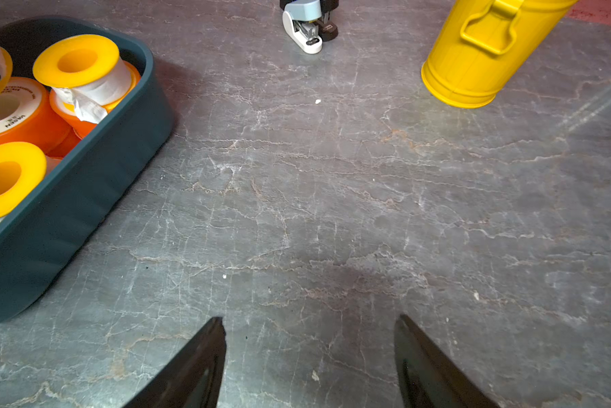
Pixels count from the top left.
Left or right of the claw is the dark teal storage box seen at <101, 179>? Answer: Left
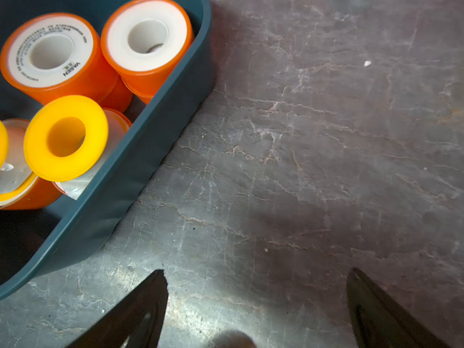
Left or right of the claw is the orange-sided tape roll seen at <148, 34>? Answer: Left
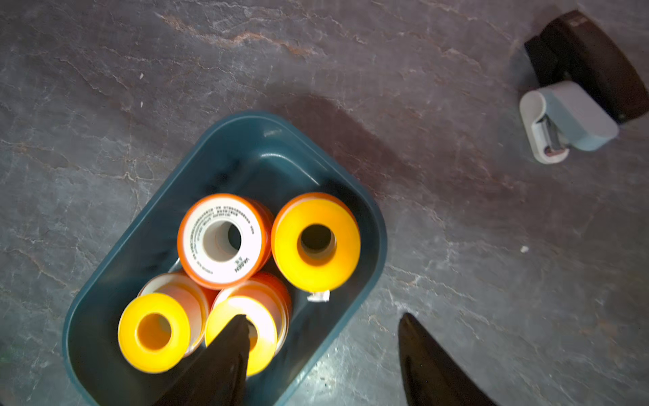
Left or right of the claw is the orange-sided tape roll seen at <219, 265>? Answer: Left
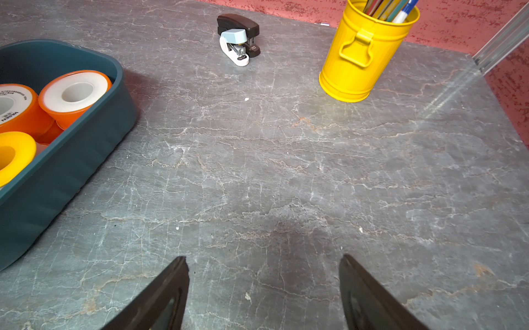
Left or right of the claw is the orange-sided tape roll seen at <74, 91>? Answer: Left
